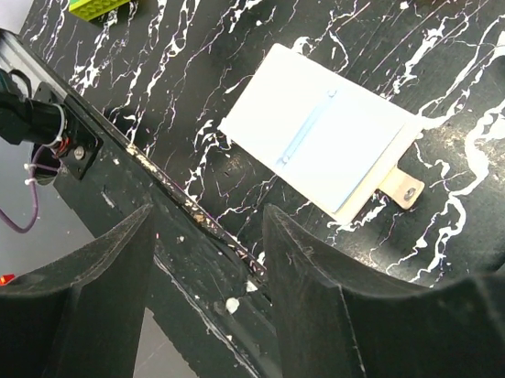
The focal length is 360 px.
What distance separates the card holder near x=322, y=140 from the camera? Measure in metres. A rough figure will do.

Roughly 0.32 m from the viewpoint.

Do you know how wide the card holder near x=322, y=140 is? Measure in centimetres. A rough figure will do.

Best guess: 11 cm.

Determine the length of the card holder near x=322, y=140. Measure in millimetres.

That's around 186 mm.

